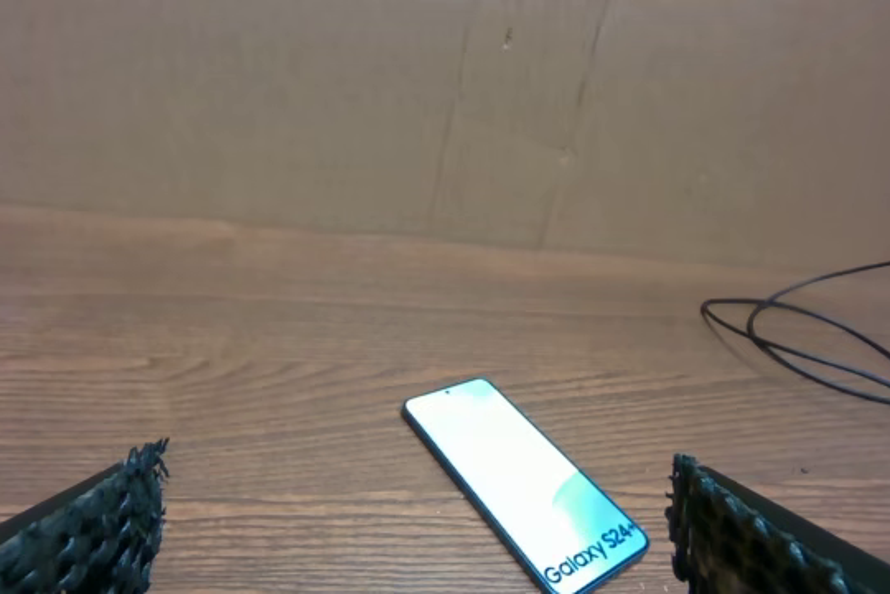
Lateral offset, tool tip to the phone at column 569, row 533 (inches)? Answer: Probably 3.2 in right.
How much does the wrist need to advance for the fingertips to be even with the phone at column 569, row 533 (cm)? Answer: Roughly 13.6 cm.
